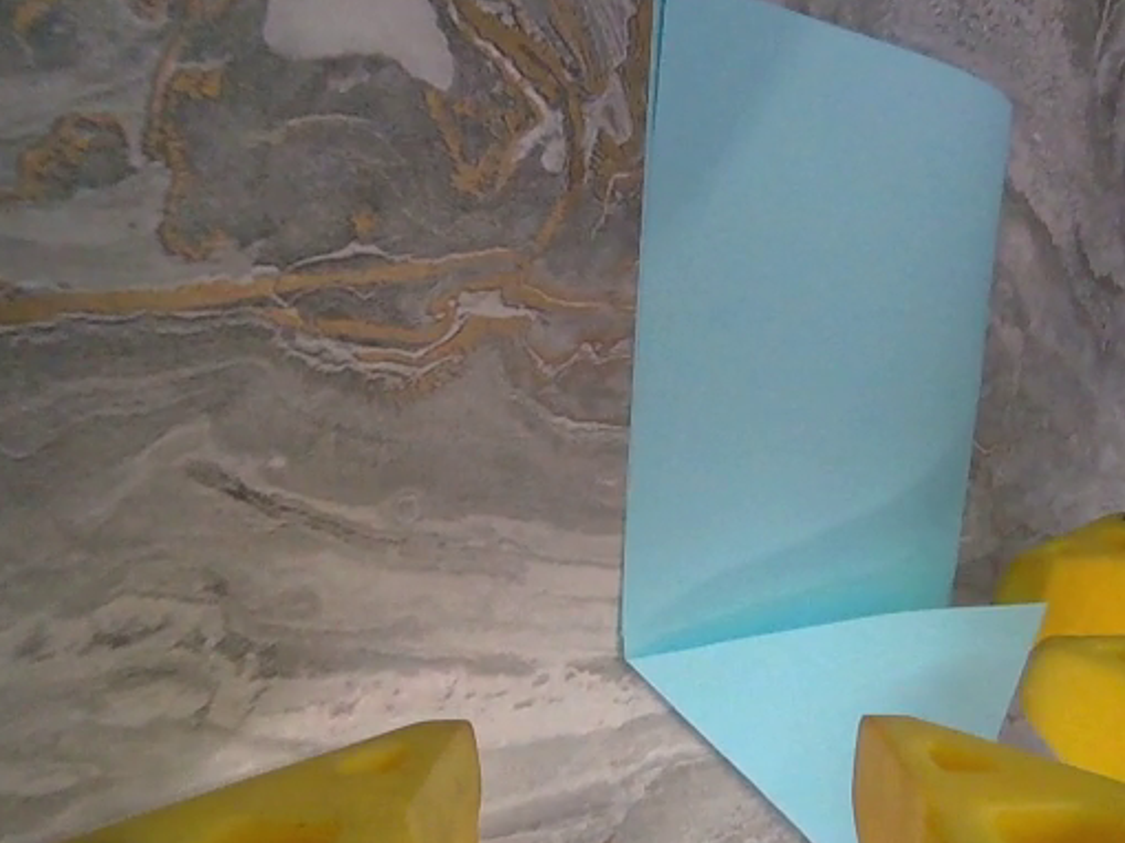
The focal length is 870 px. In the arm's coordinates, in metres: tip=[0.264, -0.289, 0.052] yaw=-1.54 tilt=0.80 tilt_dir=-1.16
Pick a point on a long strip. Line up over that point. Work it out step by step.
Long strip: pixel (804, 307)
Spot straight below the gripper: (481, 661)
Error right in the image ≈ 0.064 m
Error up in the image ≈ 0.047 m
Image right, in the arm's axes = (cos(yaw), sin(yaw)) = (cos(-1.54), sin(-1.54)) = (0.031, -1.000)
Image up, in the arm's axes = (-sin(yaw), cos(yaw)) = (1.000, 0.031)
Move = error right × image right + error up × image up = 0.064 × (0.031, -1.000) + 0.047 × (1.000, 0.031) = (0.049, -0.063) m
New position = tip + move = (0.264, -0.289) + (0.049, -0.063) = (0.313, -0.352) m
Length of the move = √(0.049² + (-0.063)²) = 0.080 m
Already lined up (within 0.02 m)? 0.080 ≥ 0.02, so no
